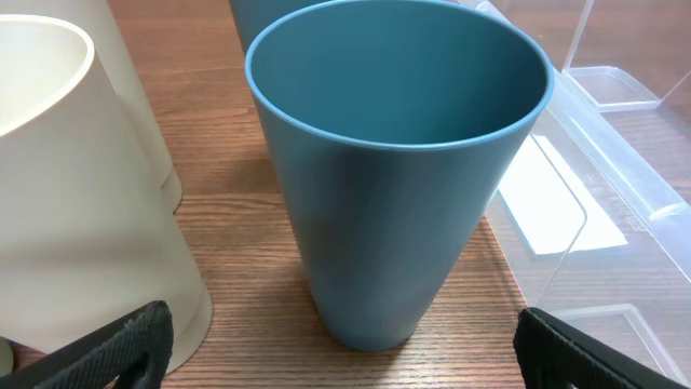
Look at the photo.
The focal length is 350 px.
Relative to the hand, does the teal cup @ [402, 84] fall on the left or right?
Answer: To reach the teal cup @ [402, 84], the hand has to go right.
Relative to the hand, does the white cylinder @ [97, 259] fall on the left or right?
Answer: To reach the white cylinder @ [97, 259], the hand has to go left.
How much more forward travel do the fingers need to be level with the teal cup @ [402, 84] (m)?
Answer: The gripper's remaining advance to be level with the teal cup @ [402, 84] is 0.086 m.
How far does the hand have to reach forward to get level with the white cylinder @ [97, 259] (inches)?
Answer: Along the tool axis, the white cylinder @ [97, 259] sits beyond the tool tip by 1.2 in.
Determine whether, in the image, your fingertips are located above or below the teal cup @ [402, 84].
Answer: The fingertips appear below the teal cup @ [402, 84] in the image.
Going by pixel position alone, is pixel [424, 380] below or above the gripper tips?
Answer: Pixel [424, 380] appears below the gripper tips in the photo.
